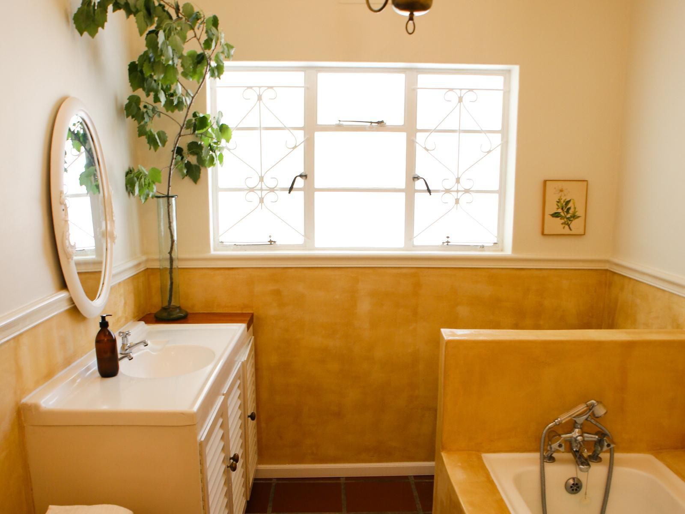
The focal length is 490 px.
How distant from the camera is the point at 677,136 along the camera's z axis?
2146mm

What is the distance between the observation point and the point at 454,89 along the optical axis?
8.77ft

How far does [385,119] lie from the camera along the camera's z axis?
2689 mm

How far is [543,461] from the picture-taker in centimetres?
188

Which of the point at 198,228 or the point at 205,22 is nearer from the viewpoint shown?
the point at 205,22

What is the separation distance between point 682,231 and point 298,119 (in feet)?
6.22

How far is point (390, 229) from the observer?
9.05ft

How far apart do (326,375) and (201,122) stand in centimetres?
146

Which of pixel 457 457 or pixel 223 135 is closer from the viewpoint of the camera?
pixel 457 457

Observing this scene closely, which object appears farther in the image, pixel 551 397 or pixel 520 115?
pixel 520 115

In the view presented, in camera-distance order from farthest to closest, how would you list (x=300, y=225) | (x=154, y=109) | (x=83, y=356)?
(x=300, y=225), (x=154, y=109), (x=83, y=356)

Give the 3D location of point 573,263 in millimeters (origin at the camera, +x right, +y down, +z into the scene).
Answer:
(1248, 36, 2660)

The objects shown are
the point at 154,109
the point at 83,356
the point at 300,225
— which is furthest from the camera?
the point at 300,225

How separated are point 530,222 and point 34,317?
7.54ft

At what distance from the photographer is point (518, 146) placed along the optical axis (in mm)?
2590

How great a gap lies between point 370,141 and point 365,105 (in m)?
0.19

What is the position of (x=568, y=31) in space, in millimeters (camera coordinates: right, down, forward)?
(1160, -1156, 2523)

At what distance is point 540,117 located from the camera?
101 inches

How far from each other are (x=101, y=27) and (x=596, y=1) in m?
2.33

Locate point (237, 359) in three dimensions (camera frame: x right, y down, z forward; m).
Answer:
(-0.47, 0.46, 2.20)

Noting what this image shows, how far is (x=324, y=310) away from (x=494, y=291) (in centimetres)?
93

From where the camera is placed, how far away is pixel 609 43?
99.7 inches

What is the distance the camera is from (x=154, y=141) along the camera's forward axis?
2.28 meters
